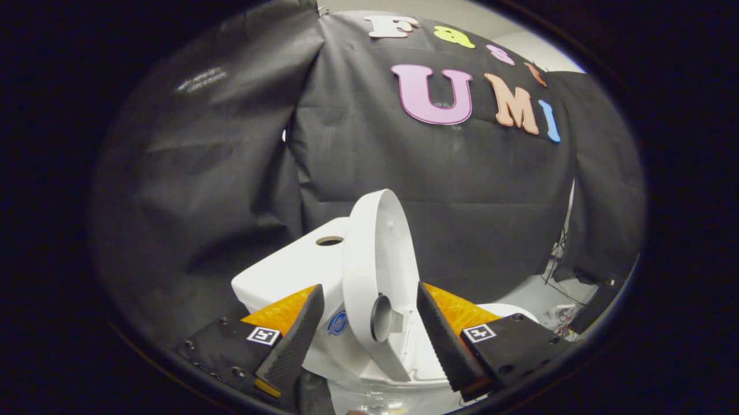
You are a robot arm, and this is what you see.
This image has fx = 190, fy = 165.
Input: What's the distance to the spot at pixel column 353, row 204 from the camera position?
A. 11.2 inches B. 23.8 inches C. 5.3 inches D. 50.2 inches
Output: B.
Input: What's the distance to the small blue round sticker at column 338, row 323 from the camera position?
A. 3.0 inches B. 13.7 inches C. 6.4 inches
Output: C.
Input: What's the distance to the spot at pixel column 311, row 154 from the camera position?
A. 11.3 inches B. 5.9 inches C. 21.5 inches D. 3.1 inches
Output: C.
